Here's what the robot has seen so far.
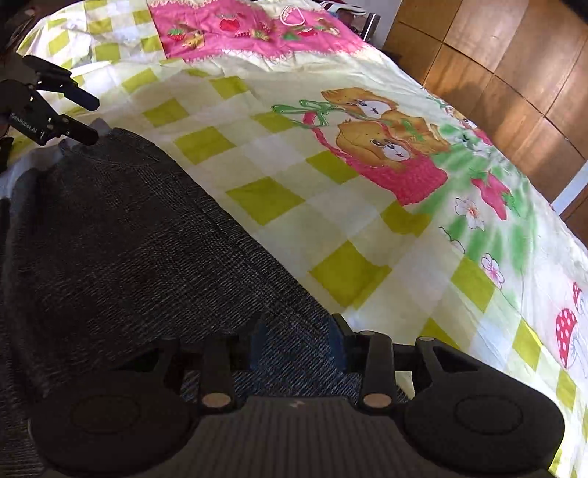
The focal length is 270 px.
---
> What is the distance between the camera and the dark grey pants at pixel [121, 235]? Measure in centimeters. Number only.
18.4
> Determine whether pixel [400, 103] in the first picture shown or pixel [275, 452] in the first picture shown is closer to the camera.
pixel [275, 452] in the first picture shown
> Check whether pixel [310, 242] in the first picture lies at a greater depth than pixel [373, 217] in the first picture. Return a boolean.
False
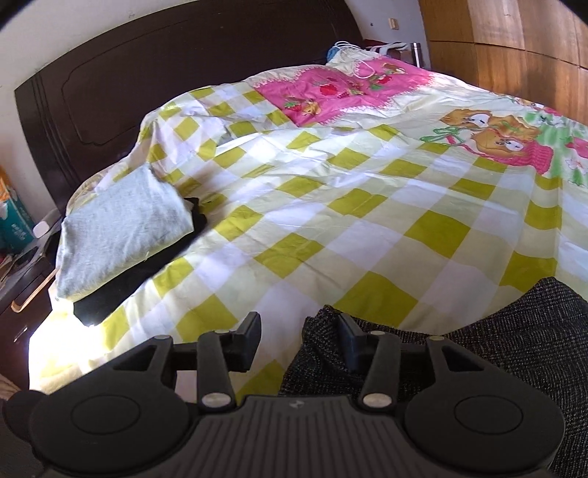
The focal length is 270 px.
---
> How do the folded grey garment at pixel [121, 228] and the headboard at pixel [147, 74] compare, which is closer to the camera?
folded grey garment
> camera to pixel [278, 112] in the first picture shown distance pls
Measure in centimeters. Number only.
35.9
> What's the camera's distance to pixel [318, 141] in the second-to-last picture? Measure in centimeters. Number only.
33.3
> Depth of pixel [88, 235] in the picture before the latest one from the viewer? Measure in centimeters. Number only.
17.4
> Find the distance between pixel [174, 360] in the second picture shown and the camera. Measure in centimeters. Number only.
7.8
